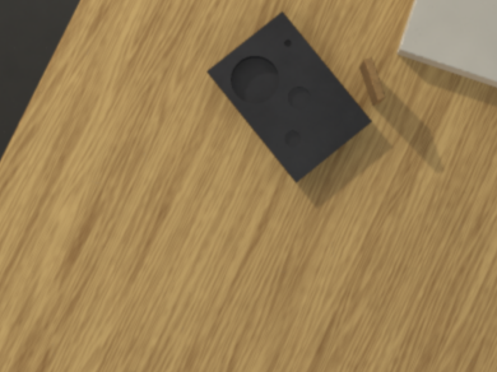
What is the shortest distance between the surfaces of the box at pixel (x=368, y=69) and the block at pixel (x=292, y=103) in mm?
11 mm
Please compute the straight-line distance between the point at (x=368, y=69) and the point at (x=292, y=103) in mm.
78 mm
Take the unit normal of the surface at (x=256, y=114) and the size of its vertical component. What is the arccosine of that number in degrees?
0 deg
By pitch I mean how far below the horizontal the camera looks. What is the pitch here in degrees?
88 deg
